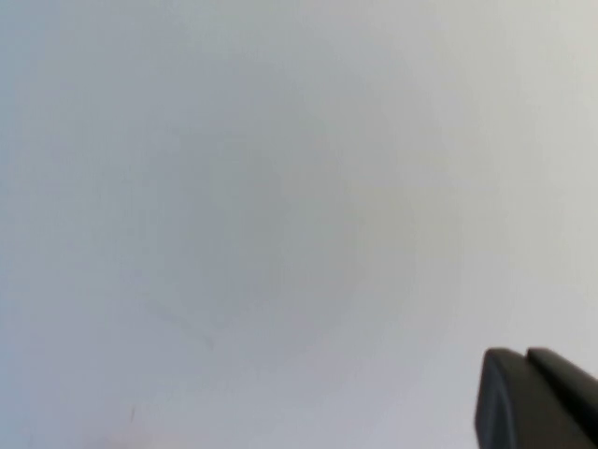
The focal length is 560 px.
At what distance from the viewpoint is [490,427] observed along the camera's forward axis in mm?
106

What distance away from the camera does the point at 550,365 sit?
102mm

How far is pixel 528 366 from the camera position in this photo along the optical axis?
10.3 cm

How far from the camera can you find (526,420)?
0.275 ft

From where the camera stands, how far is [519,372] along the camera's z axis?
3.92 inches

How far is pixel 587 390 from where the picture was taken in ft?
0.30

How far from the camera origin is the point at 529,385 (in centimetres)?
9.5

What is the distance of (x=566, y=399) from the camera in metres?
0.09
